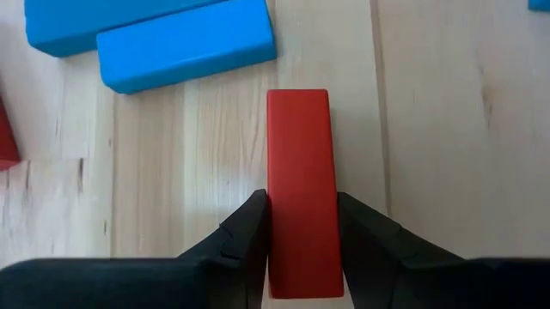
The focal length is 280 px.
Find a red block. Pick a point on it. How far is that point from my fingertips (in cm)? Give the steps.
Where the fingertips would meet: pixel (303, 205), depth ≈ 11.0 cm
Red block: pixel (298, 189), depth ≈ 9.8 cm
Forward = object depth - fingertip depth = 9.8 - 11.0 = -1.2 cm
Right of the fingertips ≈ -0.3 cm
Down from the fingertips ≈ -0.8 cm
Straight-line distance = √(forward² + right² + down²) = √((-1.2)² + (-0.3)² + (-0.8)²) = 1.5 cm
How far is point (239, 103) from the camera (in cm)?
12.5
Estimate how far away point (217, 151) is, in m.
0.12
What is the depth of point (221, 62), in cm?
11.8
